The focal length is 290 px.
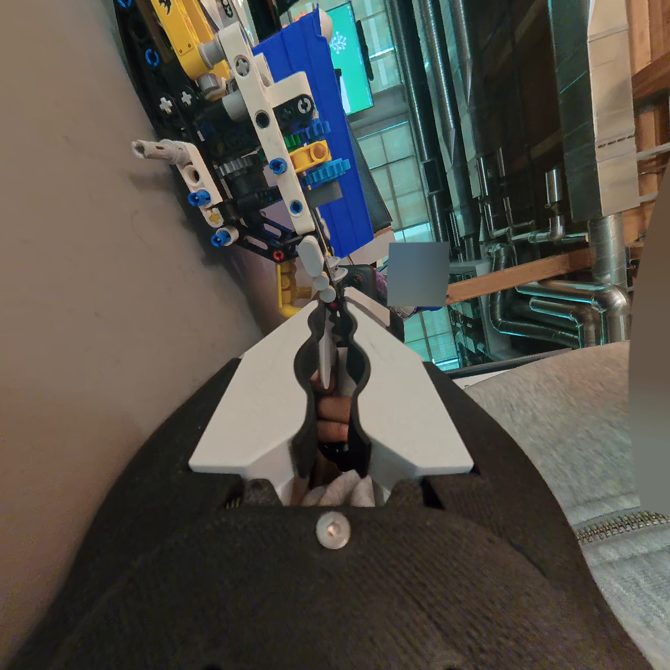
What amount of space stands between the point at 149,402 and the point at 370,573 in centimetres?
7.0

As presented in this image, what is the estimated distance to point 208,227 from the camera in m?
0.143

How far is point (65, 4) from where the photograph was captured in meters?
0.089

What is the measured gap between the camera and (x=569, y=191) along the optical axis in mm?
2314

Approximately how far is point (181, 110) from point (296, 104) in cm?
4.4

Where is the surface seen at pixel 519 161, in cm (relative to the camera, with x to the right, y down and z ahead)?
(232.0, -218.1, 357.5)

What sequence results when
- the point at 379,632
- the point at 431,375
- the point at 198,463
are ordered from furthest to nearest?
the point at 431,375, the point at 198,463, the point at 379,632

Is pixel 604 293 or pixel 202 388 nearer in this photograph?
pixel 202 388

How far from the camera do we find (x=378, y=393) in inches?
3.27

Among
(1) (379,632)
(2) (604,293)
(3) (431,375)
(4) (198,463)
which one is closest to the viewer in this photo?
(1) (379,632)

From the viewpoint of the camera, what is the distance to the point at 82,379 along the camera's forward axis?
65mm

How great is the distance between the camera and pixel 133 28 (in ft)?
0.341

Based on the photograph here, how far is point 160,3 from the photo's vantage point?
10.0cm

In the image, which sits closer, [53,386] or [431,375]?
[53,386]

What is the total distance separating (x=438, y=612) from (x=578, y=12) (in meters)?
3.228

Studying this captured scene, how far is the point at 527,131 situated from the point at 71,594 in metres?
4.649

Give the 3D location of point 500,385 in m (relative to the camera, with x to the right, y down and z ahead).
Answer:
(0.159, 0.048, 0.274)

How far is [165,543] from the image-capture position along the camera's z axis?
49mm

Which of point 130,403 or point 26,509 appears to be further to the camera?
point 130,403

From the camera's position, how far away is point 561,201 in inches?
99.27

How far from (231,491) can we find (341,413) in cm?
17.4

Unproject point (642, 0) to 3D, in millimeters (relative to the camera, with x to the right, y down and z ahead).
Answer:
(2357, -2570, 2167)

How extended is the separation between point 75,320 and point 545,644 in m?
0.103
